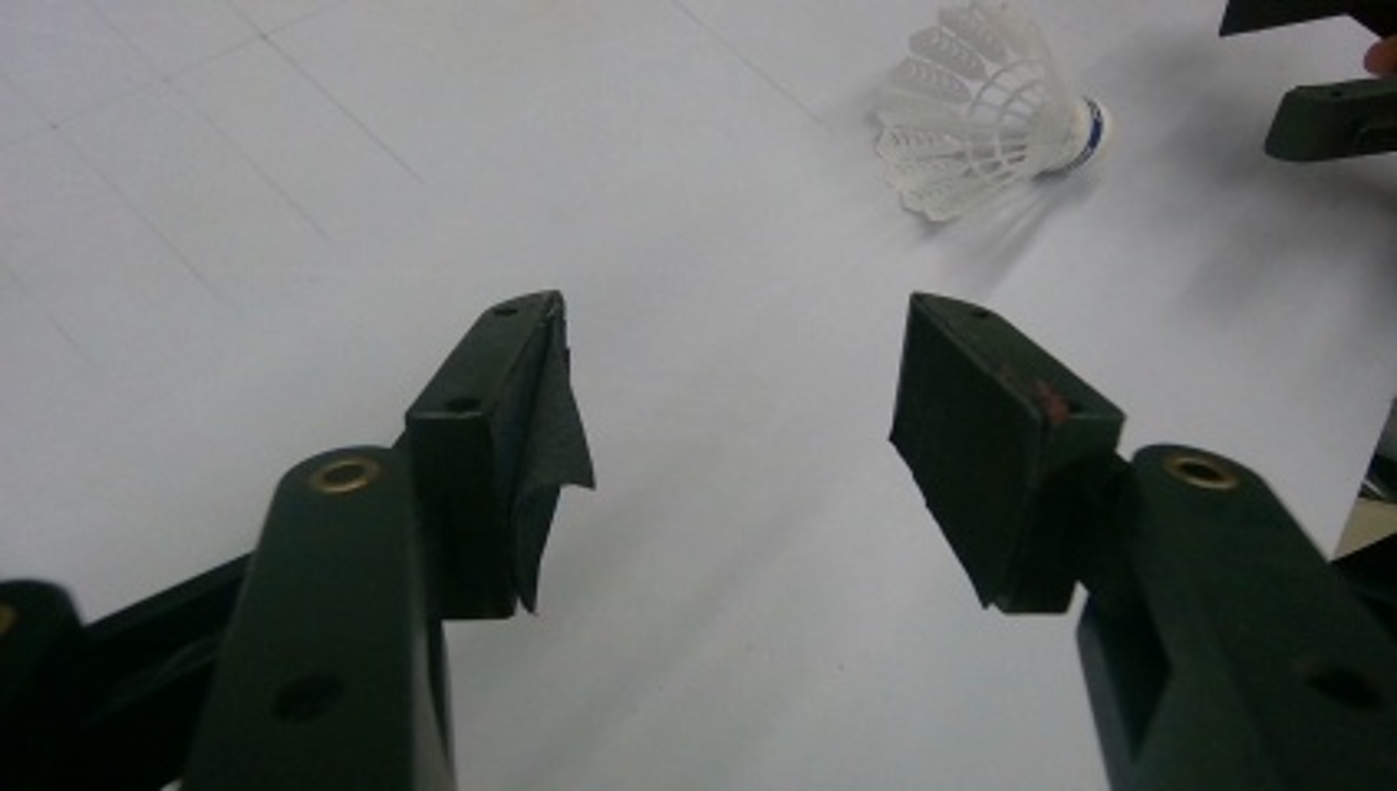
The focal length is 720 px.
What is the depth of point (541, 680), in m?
0.16
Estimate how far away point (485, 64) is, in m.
0.23
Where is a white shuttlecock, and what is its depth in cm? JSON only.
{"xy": [986, 120], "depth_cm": 25.3}
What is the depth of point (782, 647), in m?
0.17
